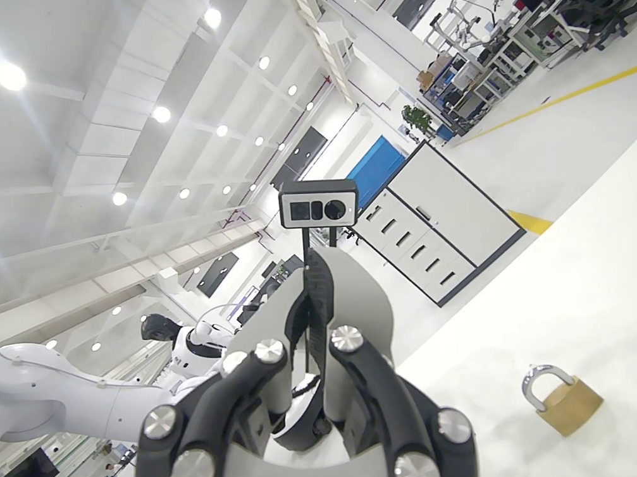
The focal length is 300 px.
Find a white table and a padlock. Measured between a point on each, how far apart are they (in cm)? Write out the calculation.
White table: at (615, 265), depth ≈ 30.1 cm
Padlock: at (562, 402), depth ≈ 22.9 cm
Offset in the image plane ≈ 16.6 cm
Depth offset = 30.1 − 22.9 = 7.2 cm
Straight-line distance = √(offset in the image plane² + depth offset²) = √(16.6² + 7.2²) = 18.1 cm
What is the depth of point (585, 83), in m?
2.627
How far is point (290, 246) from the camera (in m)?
5.815
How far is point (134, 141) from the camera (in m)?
3.828
